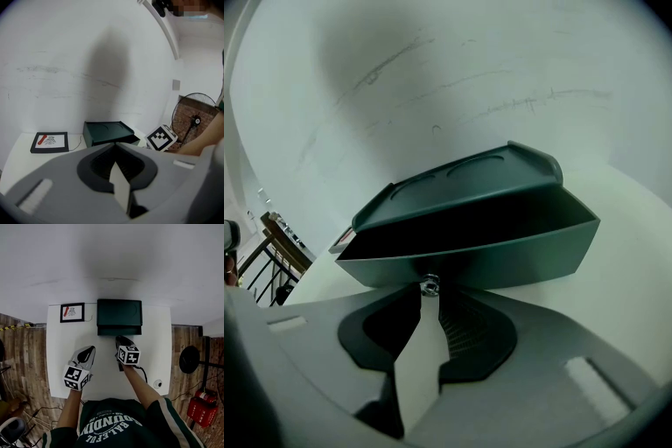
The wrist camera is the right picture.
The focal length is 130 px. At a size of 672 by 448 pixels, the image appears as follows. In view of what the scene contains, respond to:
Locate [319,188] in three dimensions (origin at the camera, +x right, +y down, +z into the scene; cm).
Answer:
(-39.1, -10.9, 28.9)

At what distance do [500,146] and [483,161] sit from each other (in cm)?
5.2

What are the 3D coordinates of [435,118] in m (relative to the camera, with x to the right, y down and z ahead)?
(-0.017, -0.171, 0.178)

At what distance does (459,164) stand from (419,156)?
76 mm

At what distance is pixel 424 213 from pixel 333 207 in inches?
15.91

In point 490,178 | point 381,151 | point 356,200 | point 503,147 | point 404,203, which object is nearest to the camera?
point 490,178

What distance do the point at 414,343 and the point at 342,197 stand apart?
38.5 cm

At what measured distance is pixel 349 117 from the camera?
173 millimetres

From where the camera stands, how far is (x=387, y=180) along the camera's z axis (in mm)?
258

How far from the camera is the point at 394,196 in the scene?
0.669ft

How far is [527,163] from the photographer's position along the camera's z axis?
0.428 ft

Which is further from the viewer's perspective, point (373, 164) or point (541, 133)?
point (373, 164)

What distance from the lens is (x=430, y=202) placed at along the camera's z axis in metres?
0.137

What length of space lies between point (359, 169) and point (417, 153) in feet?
0.487

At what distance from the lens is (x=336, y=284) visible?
19.0 cm

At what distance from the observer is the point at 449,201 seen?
4.81 inches

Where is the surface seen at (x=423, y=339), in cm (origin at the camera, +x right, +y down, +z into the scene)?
(-2.1, 11.5, 10.5)

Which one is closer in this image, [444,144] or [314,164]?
[444,144]

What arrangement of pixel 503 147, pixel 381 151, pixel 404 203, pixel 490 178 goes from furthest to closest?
pixel 381 151 > pixel 503 147 > pixel 404 203 > pixel 490 178

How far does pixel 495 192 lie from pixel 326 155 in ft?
1.260

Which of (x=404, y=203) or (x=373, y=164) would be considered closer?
(x=404, y=203)

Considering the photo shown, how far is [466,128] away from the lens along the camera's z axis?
18.4 cm

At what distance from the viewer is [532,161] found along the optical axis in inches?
5.09
